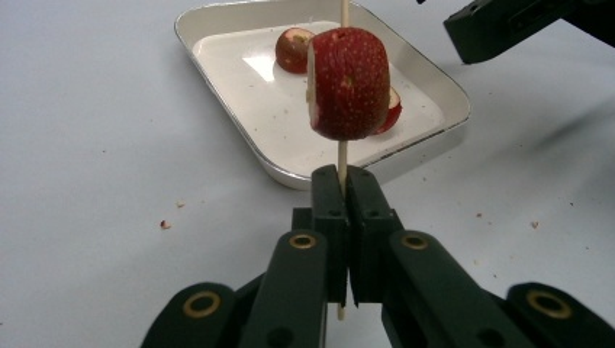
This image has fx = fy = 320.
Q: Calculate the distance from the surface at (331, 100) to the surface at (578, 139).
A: 10.1 in
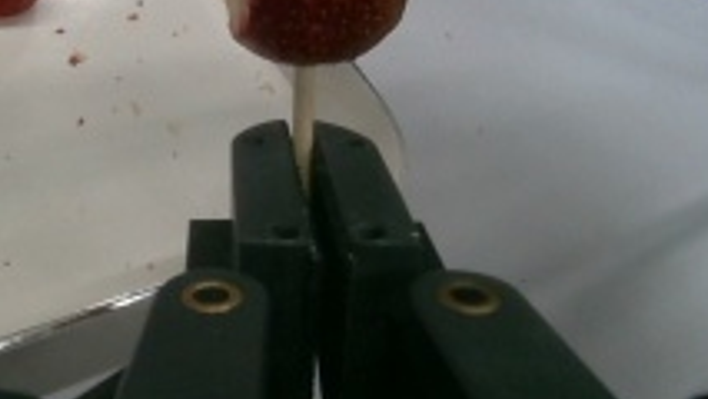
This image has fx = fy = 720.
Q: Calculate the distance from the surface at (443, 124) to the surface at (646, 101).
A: 4.8 in
